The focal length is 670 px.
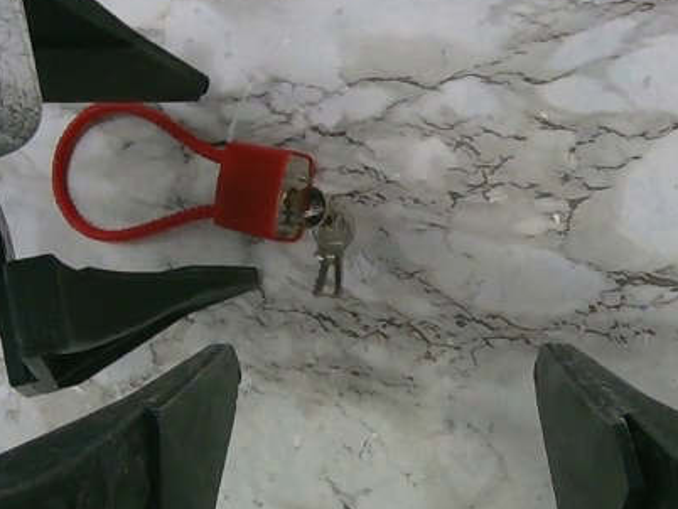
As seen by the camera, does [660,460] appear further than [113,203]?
No

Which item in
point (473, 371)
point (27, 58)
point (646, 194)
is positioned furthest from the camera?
point (473, 371)

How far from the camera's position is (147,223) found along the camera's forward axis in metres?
0.29

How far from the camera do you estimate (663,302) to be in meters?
0.20

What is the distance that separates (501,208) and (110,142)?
7.28 inches

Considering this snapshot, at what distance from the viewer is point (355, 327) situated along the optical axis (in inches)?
9.68

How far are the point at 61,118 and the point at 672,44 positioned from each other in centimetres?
26.8

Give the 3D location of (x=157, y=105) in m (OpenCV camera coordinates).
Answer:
(-0.078, -0.065, 0.302)

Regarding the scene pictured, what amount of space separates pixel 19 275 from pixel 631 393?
0.13m

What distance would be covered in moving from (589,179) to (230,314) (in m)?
0.15

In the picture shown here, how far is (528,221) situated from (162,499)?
6.03 inches

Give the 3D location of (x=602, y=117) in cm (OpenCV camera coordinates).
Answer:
(8.6, -4.5, 20.9)

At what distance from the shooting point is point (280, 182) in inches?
9.55

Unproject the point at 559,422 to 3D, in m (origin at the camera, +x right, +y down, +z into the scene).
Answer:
(0.043, 0.033, 0.124)

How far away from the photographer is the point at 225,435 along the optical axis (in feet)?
0.46

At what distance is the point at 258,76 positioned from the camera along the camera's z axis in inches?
10.91

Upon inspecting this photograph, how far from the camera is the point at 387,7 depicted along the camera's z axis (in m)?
0.25

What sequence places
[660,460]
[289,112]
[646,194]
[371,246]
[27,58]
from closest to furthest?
[660,460]
[27,58]
[646,194]
[371,246]
[289,112]

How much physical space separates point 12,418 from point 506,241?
25.1 centimetres

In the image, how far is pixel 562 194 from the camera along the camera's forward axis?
0.21 metres

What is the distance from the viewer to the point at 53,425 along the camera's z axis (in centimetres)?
31.6

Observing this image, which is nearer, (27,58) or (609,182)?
(27,58)

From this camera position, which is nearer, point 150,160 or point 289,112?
point 289,112
